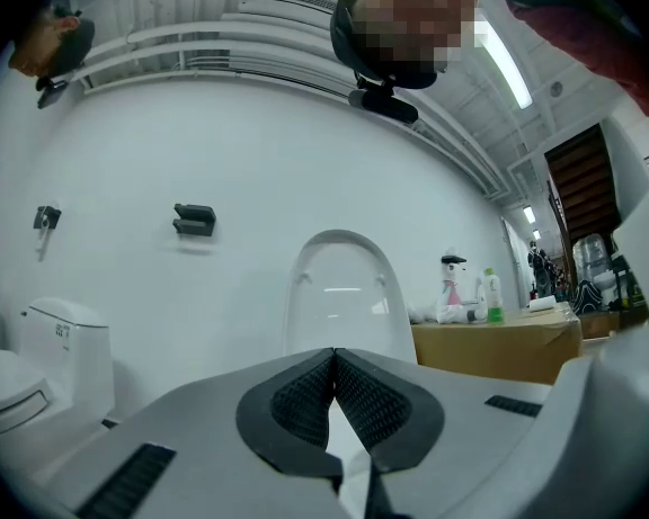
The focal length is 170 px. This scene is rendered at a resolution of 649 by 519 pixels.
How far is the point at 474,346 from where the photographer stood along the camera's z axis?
0.988ft

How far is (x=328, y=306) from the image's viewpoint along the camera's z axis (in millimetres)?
505

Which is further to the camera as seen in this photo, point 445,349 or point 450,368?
point 445,349

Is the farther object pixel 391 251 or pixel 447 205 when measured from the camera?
pixel 447 205

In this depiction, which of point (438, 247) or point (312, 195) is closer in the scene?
point (312, 195)

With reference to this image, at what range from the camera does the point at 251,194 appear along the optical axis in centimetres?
85.4

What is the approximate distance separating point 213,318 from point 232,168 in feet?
2.651

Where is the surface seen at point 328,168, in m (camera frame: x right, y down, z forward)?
(0.024, -0.633, 1.103)

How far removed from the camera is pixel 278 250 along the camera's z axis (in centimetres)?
81.6

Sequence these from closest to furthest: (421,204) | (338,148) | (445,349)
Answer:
(445,349) < (338,148) < (421,204)

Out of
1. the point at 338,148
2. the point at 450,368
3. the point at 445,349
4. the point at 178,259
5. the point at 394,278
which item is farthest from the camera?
the point at 338,148

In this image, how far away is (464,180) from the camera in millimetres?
2172

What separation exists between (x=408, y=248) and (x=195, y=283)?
4.234ft

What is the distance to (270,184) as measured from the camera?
2.990 feet

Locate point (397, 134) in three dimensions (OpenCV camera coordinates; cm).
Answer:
(85.4, -151.6, 169.2)

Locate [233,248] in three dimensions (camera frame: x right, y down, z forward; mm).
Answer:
(-422, -55, 744)

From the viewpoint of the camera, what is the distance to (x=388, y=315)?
0.536 metres

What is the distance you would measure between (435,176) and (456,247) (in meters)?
0.926

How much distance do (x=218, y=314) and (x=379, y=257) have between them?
700mm

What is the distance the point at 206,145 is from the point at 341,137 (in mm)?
1035

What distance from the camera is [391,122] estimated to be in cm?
157.1

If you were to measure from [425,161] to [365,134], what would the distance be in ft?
2.908

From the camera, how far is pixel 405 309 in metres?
0.511
